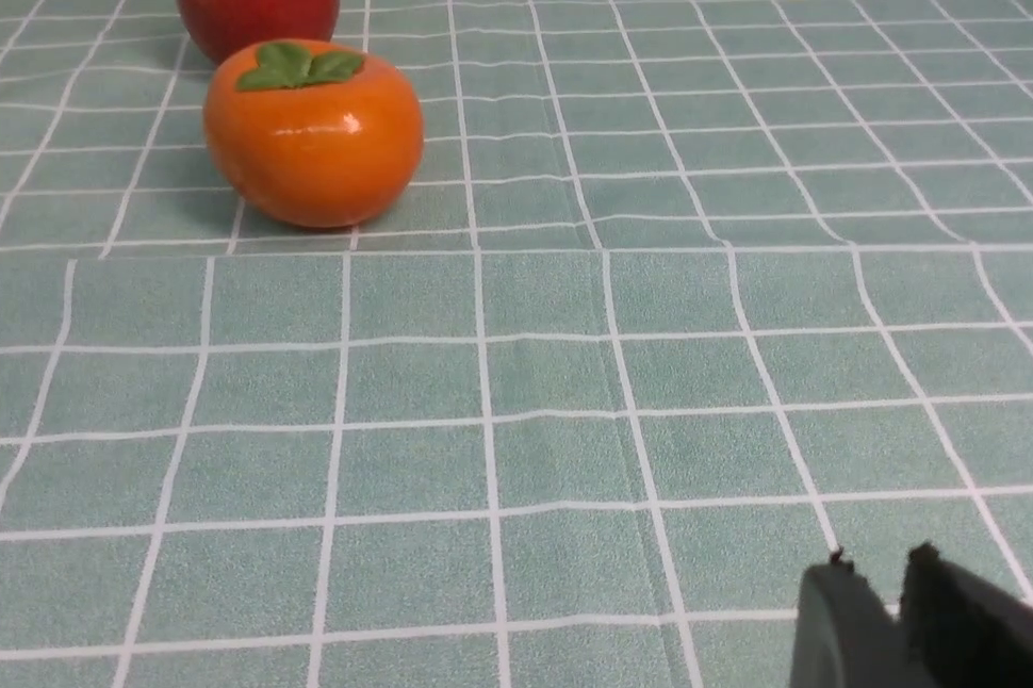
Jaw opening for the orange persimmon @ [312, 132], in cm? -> Approximately 8.3 centimetres.
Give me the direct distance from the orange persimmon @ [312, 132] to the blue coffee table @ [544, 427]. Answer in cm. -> Approximately 14.1 centimetres.
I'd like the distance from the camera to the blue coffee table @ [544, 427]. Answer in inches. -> Approximately 12.1 inches.
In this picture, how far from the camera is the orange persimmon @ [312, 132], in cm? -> Approximately 35.0 centimetres.
